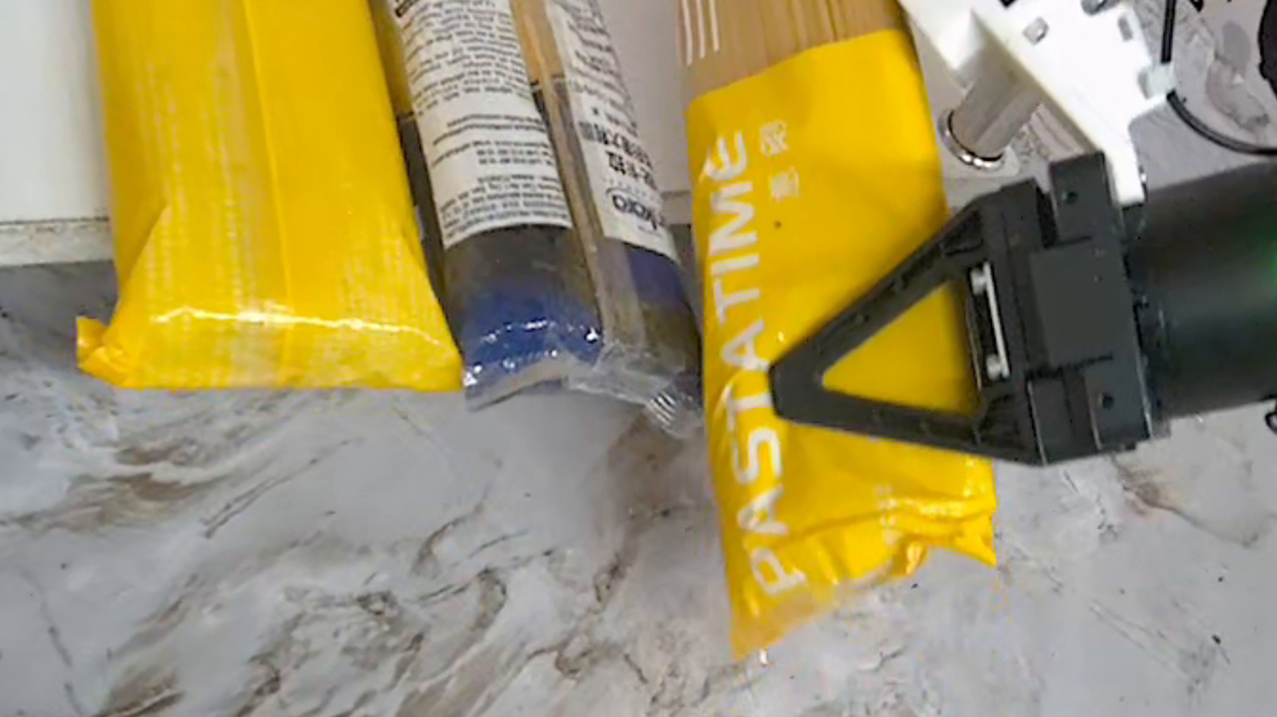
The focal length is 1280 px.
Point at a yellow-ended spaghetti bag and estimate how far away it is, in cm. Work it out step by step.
Pixel: (811, 109)
Edge pixels: (693, 93), (915, 65)
Apparent span = √((915 − 693)² + (93 − 65)²) = 224 px
Real span ≈ 6.5 cm
Depth = focal length × real span / apparent span = 1280 × 6.5 / 224 = 37.1 cm
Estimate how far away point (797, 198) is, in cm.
35.4
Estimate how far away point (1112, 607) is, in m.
0.507
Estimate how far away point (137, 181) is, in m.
0.317
